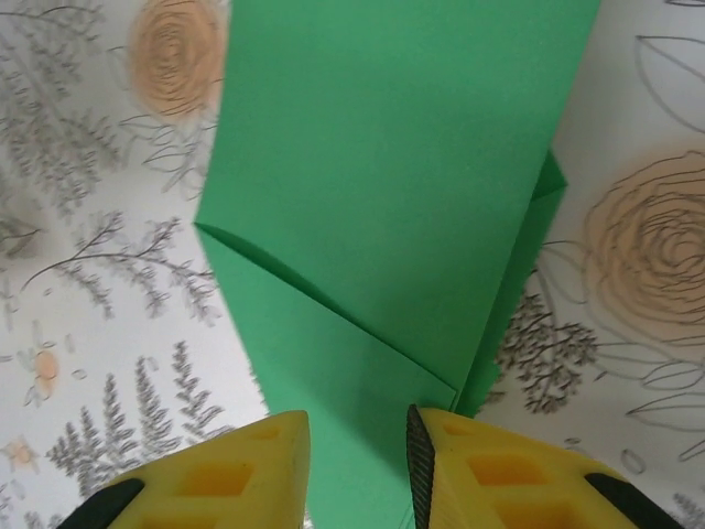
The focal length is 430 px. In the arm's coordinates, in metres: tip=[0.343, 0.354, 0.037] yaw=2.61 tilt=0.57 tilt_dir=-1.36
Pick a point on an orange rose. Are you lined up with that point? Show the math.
Orange rose: at (650, 243)
Spot straight below the gripper: (379, 409)
Error right in the image ≈ 0.057 m
Error up in the image ≈ 0.039 m
Image right, in the arm's axes = (cos(yaw), sin(yaw)) = (cos(2.61), sin(2.61)) = (-0.862, 0.507)
Image up, in the arm's axes = (-sin(yaw), cos(yaw)) = (-0.507, -0.862)
Move = error right * image right + error up * image up = 0.057 * (-0.862, 0.507) + 0.039 * (-0.507, -0.862) = (-0.069, -0.005) m
Goal = tip + move = (0.343, 0.354) + (-0.069, -0.005) = (0.274, 0.349) m
Length of the move = sqrt((-0.069)^2 + (-0.005)^2) = 0.069 m
Lined up (within 0.02 m)? 0.069 >= 0.02, so no
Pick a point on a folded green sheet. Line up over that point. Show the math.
Folded green sheet: at (386, 165)
Spot straight below the gripper: (379, 409)
Error right in the image ≈ 0.003 m
Error up in the image ≈ 0.058 m
Image right, in the arm's axes = (cos(yaw), sin(yaw)) = (cos(2.61), sin(2.61)) = (-0.862, 0.507)
Image up, in the arm's axes = (-sin(yaw), cos(yaw)) = (-0.507, -0.862)
Move = error right * image right + error up * image up = 0.003 * (-0.862, 0.507) + 0.058 * (-0.507, -0.862) = (-0.032, -0.048) m
Goal = tip + move = (0.343, 0.354) + (-0.032, -0.048) = (0.311, 0.306) m
Length of the move = sqrt((-0.032)^2 + (-0.048)^2) = 0.058 m
Lined up before the move (within 0.02 m)? 0.058 >= 0.02, so no
